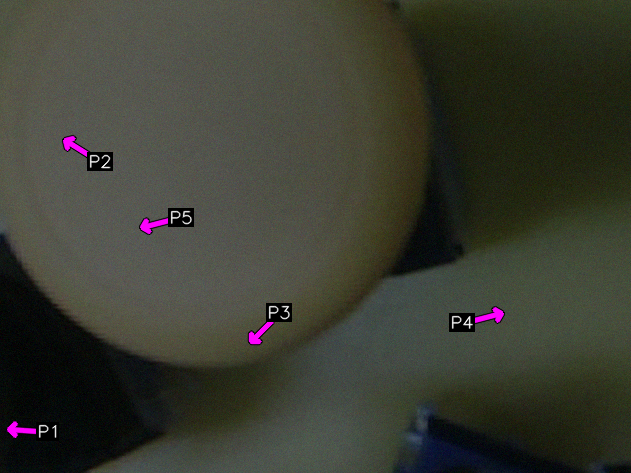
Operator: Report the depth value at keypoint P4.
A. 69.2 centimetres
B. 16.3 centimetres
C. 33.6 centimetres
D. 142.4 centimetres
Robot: B
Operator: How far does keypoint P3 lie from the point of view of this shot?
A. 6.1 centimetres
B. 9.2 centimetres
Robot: B
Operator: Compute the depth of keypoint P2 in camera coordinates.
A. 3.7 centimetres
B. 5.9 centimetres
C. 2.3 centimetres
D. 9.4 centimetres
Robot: D
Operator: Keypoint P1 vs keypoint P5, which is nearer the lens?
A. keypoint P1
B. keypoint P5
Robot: B
